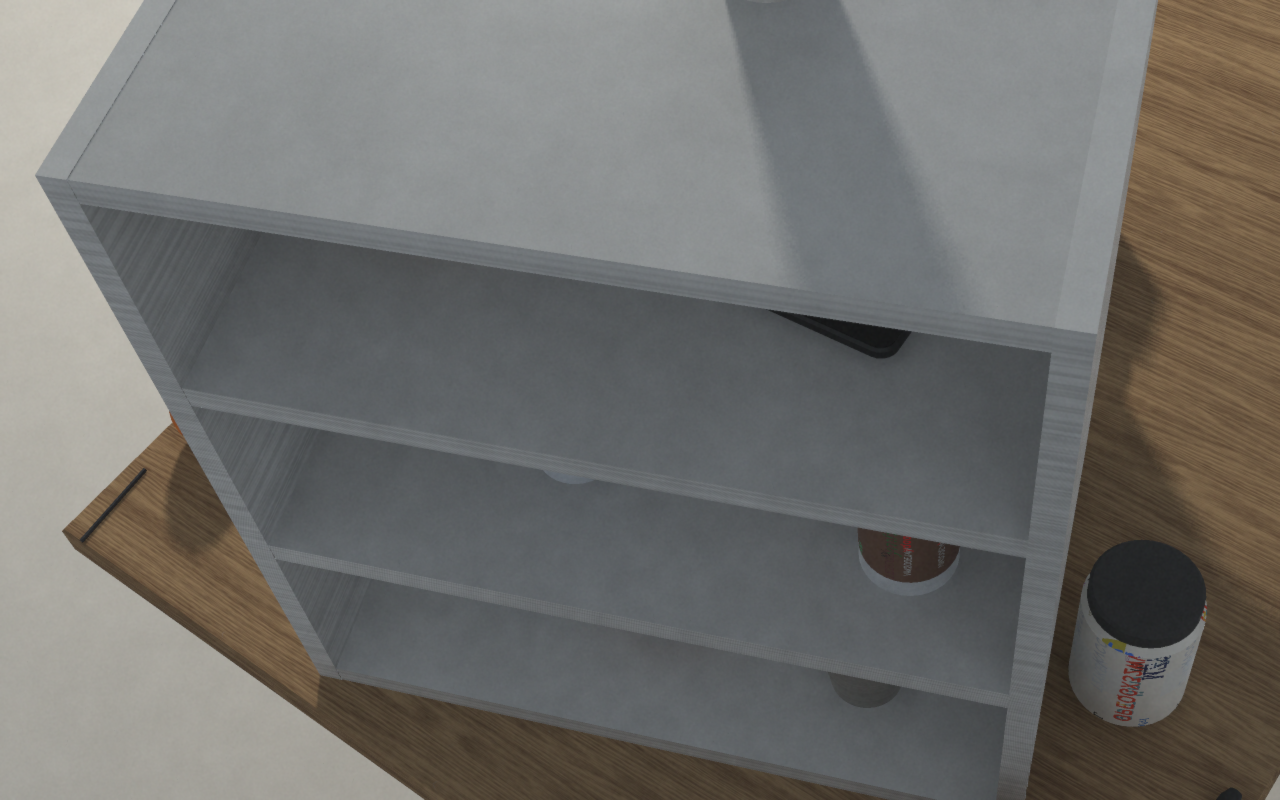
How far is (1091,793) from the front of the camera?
3.610 ft

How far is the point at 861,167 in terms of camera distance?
752 mm

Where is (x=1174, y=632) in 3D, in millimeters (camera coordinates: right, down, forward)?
(309, 134, 1028)

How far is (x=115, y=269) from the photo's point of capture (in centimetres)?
85.3

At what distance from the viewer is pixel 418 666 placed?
118.7 centimetres

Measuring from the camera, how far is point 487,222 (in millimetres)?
758

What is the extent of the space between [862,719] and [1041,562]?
32.4cm

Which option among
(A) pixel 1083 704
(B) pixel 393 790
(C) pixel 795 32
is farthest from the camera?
(B) pixel 393 790

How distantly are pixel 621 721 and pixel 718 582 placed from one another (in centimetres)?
17.8

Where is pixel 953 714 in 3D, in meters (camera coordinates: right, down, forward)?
(0.198, 0.199, 1.123)

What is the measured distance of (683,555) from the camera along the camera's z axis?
1.03m

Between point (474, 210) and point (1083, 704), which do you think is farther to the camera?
point (1083, 704)

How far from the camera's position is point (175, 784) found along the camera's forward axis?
2017mm

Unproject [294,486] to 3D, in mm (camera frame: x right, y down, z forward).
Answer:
(-211, 53, 1085)

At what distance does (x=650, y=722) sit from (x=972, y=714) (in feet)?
0.67

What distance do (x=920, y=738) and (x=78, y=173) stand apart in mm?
618

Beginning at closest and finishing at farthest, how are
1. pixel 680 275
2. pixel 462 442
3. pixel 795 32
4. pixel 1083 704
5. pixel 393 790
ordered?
pixel 680 275, pixel 795 32, pixel 462 442, pixel 1083 704, pixel 393 790

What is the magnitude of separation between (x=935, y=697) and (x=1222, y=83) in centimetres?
60.5

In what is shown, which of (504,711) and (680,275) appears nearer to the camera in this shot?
(680,275)

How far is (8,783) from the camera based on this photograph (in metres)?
2.04

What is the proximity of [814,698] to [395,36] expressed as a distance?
1.727ft

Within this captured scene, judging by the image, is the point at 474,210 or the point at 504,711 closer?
the point at 474,210

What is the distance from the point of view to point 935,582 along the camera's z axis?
3.241ft
